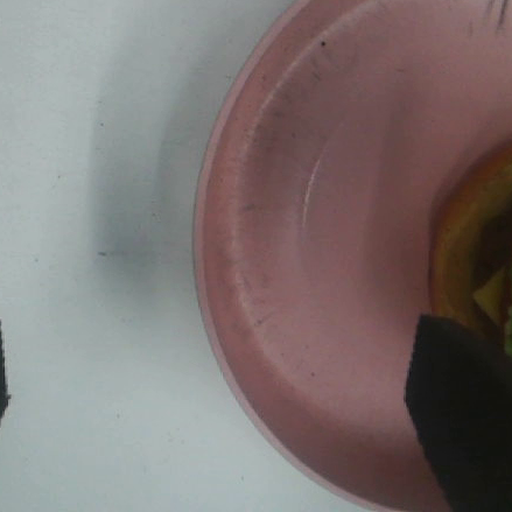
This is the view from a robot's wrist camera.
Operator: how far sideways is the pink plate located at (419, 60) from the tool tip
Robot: 8.0 cm to the right
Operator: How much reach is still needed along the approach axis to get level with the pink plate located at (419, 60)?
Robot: 11.7 cm
